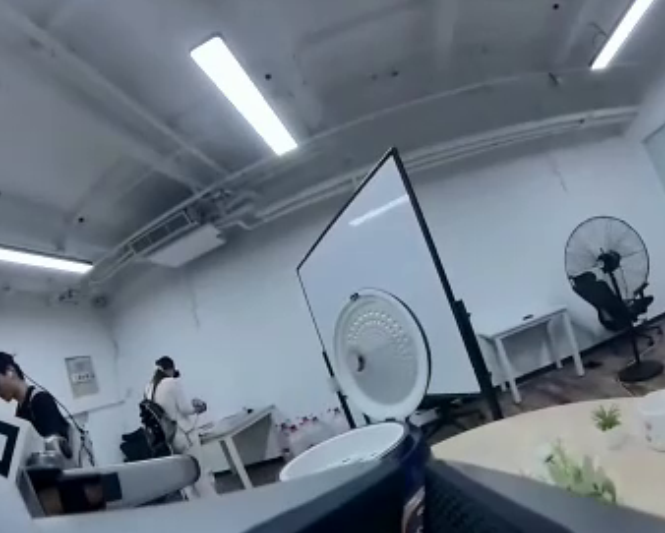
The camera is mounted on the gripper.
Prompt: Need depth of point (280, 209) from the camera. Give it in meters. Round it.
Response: 3.4 m

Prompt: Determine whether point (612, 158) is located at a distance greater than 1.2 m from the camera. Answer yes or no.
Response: yes

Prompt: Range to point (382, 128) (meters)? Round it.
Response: 3.7 m

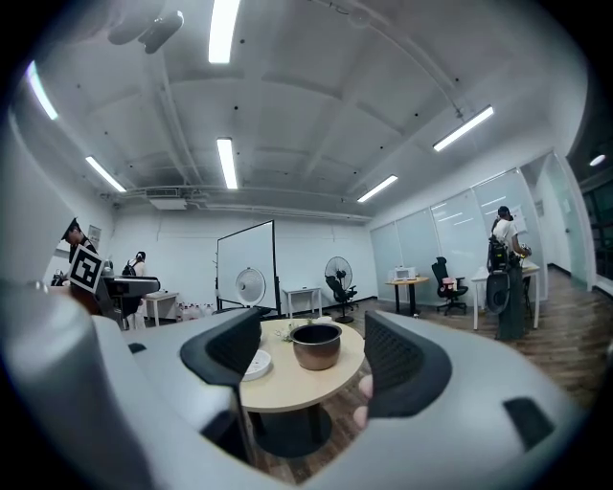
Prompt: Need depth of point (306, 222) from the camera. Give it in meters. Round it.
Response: 4.3 m

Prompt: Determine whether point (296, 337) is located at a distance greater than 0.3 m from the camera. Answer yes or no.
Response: yes

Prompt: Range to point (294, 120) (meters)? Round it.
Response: 2.2 m

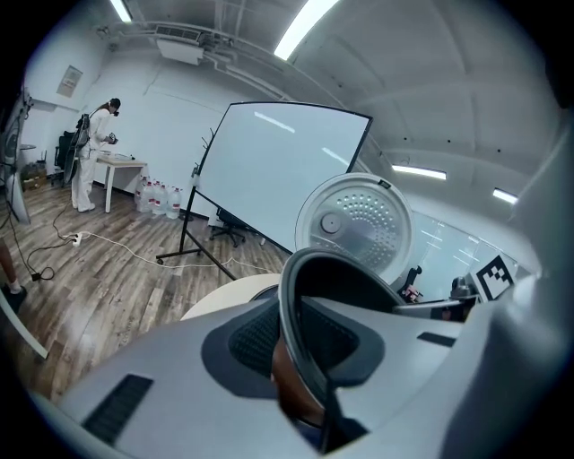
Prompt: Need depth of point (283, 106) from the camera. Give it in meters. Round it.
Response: 0.7 m

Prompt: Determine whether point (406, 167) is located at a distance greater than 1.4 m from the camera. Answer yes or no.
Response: yes

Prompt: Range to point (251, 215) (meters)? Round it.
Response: 0.9 m

